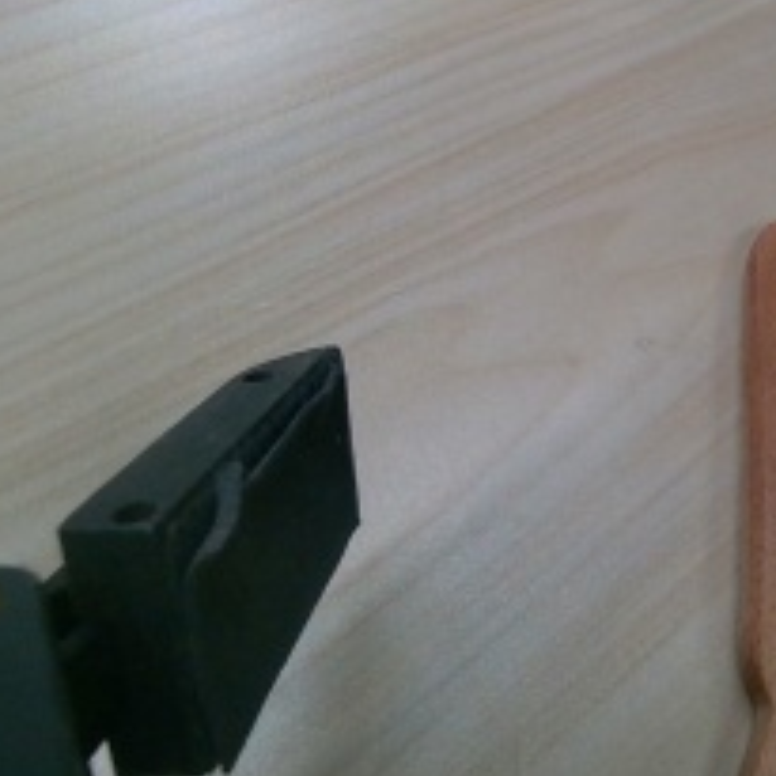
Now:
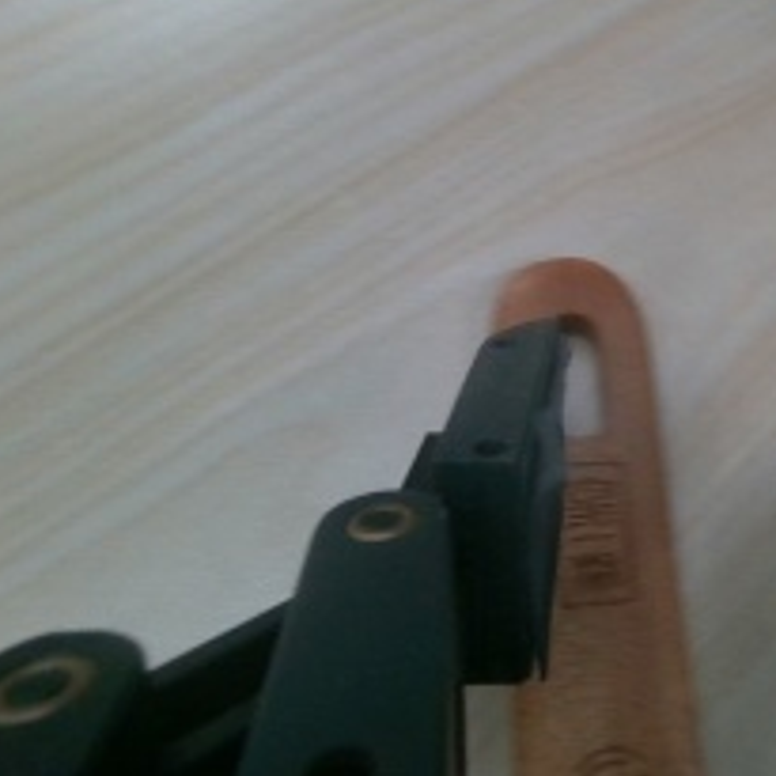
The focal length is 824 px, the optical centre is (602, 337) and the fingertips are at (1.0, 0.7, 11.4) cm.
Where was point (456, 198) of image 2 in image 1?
[567, 155]
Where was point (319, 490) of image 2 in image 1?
[462, 354]
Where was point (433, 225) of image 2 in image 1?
[550, 172]
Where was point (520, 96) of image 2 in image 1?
[616, 88]
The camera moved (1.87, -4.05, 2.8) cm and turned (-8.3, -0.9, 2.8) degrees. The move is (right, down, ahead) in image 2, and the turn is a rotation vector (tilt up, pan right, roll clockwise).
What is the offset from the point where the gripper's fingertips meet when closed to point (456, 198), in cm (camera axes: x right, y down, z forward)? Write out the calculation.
Same point in image 1: (567, 155)
Lens distortion: small
Without the rotation = (567, 155) rotated by (8.3, 0.9, -2.8) degrees = (566, 27)
Disparity in y = 27 − 198 = -171 px
Pixels from centre = 27 − 337 = -310 px
Depth = (focal length × move down − pixels from centre × move ahead) ÷ disparity = (824 × (-4.05) − (-310) × 2.8) ÷ (-171) = (-3337.2 − (-868)) ÷ (-171) = -2469.2 ÷ (-171) = 14.4 cm
Right of the camera = (x − centre x) × depth ÷ focal length = (456 − 602) × 14.4 ÷ 824 = -2.6 cm
Down from the camera = (y − centre y) × depth ÷ focal length = (198 − 337) × 14.4 ÷ 824 = -2.4 cm
From the fingertips = (right, down, depth) − fingertips = (-2.6, -2.4, 14.4) − (1.0, 0.7, 11.4) = (-3.6, -3.1, 3.0) cm
Would closing now pinch that exact spot? no
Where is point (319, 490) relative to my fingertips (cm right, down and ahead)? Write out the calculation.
Same point in image 1: (462, 354)
Lens distortion: small
Without the rotation = (462, 354) rotated by (8.3, 0.9, -2.8) degrees = (472, 241)
Disparity in y = 241 − 490 = -249 px
Pixels from centre = 241 − 337 = -96 px
Depth = (focal length × move down − pixels from centre × move ahead) ÷ disparity = (824 × (-4.05) − (-96) × 2.8) ÷ (-249) = (-3337.2 − (-268.8)) ÷ (-249) = -3068.4 ÷ (-249) = 12.3 cm
Right of the camera = (x − centre x) × depth ÷ focal length = (319 − 602) × 12.3 ÷ 824 = -4.2 cm
Down from the camera = (y − centre y) × depth ÷ focal length = (490 − 337) × 12.3 ÷ 824 = 2.3 cm
From the fingertips = (right, down, depth) − fingertips = (-4.2, 2.3, 12.3) − (1.0, 0.7, 11.4) = (-5.2, 1.6, 0.9) cm
Would closing now pinch that exact spot? no
